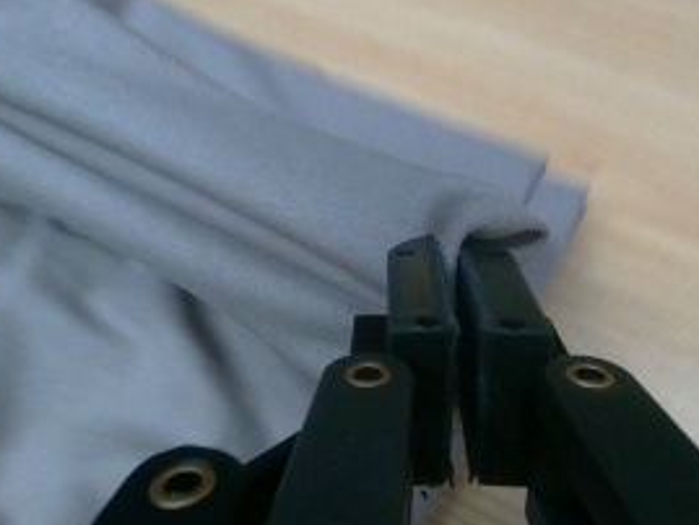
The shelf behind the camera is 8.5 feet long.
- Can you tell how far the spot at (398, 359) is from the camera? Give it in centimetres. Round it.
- ~7 centimetres
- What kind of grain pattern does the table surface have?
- Wood
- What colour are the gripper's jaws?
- Black
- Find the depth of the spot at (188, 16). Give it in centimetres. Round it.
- ~20 centimetres
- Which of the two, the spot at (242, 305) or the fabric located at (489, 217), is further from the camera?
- The spot at (242, 305)
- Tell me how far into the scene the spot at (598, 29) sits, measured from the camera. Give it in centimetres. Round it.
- ~19 centimetres
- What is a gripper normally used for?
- It is used for grasping and holding objects.
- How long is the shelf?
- 8.5 feet
